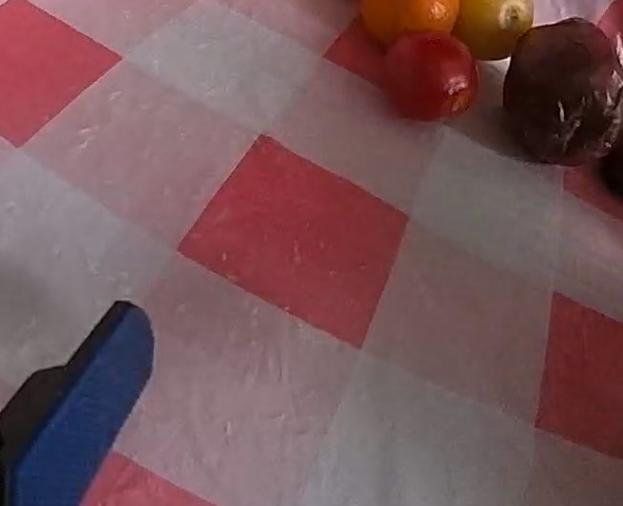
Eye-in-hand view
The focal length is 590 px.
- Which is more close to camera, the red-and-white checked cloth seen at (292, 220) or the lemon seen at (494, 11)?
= red-and-white checked cloth
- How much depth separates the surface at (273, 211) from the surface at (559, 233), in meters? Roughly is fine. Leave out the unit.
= 0.04
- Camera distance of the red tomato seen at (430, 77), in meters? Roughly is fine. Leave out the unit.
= 0.20
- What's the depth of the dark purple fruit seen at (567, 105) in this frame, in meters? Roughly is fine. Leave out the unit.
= 0.20
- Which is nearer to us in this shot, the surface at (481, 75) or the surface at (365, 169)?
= surface at (365, 169)
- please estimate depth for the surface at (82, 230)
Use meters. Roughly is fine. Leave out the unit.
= 0.15
